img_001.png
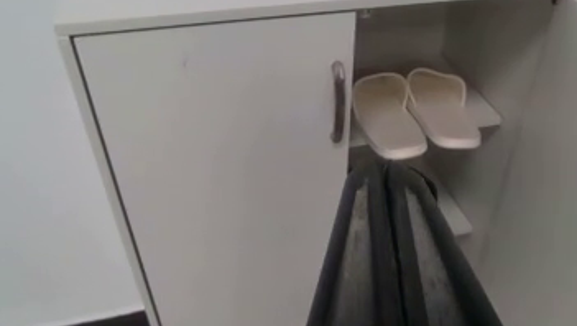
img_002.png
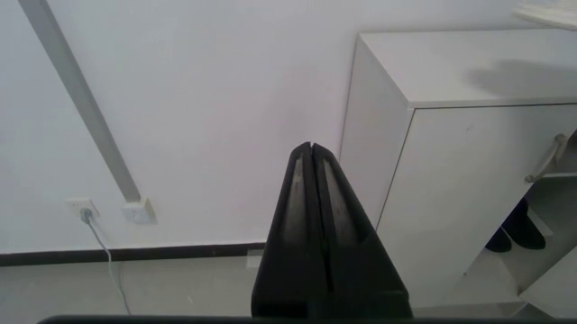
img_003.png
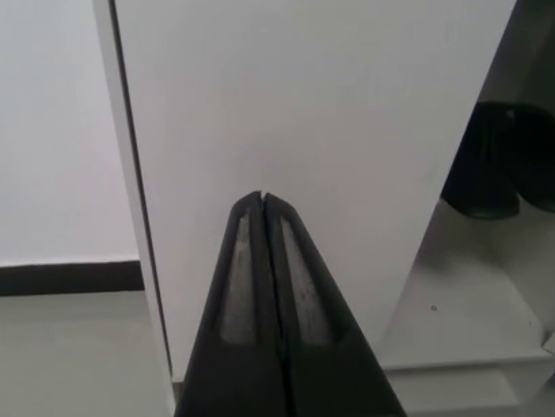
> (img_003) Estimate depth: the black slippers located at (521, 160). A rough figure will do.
537 millimeters
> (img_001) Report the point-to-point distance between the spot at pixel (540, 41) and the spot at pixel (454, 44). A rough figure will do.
233 millimeters
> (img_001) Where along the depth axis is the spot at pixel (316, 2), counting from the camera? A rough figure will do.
495 millimeters
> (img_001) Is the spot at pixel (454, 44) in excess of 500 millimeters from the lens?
yes
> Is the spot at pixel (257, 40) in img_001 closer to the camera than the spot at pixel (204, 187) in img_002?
yes
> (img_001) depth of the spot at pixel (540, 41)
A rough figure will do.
626 millimeters
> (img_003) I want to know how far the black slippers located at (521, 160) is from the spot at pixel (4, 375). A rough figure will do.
782 millimeters
